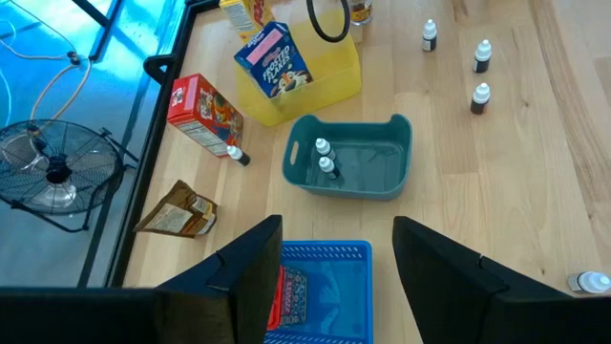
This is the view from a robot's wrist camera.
Which half of the photo should I crop off to keep the red carton located at (202, 114), right or left?
Right.

Where should a robot be, right or left of the red carton located at (202, 114), to pull it away from the side edge of the picture it's nearest?
Right.

